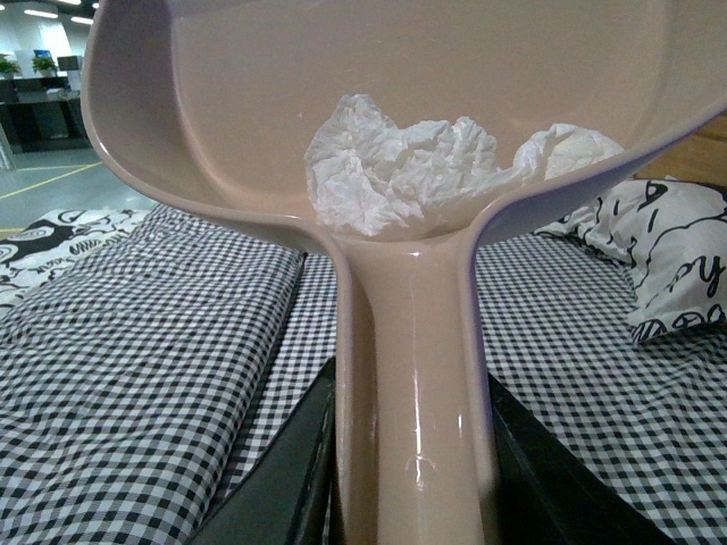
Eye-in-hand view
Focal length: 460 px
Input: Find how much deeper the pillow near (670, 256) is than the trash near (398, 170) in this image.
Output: Around 64.7 cm.
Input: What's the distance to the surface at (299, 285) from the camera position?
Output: Around 99.9 cm.
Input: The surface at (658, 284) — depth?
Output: Around 79.3 cm.
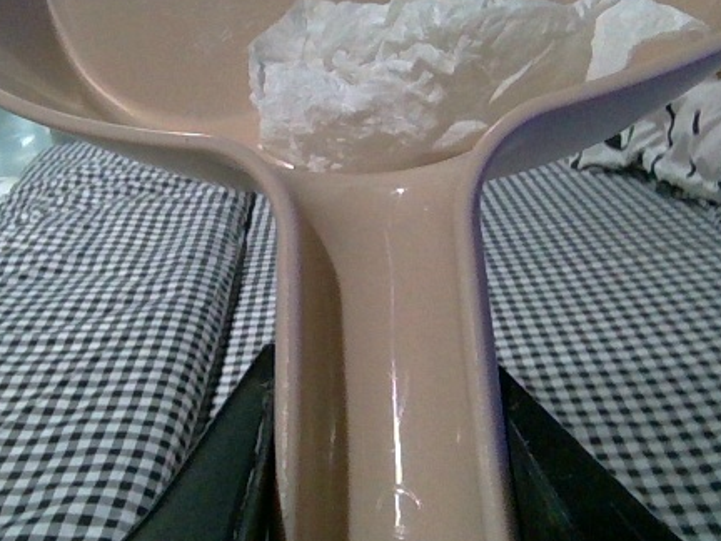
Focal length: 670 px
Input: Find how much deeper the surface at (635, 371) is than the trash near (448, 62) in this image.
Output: Around 57.4 cm.
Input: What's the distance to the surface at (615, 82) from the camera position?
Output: Around 9.4 cm.
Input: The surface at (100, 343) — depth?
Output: Around 74.7 cm.
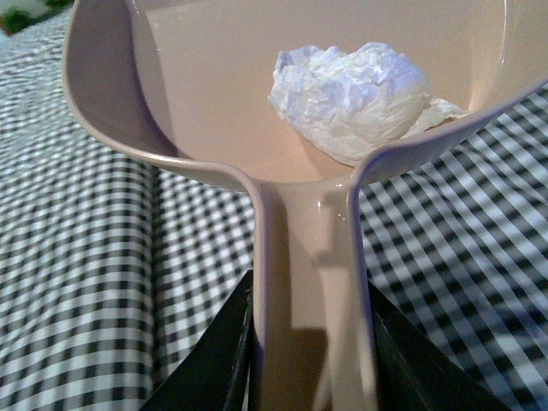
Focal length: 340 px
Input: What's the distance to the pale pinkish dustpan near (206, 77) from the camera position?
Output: Around 20.2 cm.
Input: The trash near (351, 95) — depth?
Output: Around 13.8 cm.
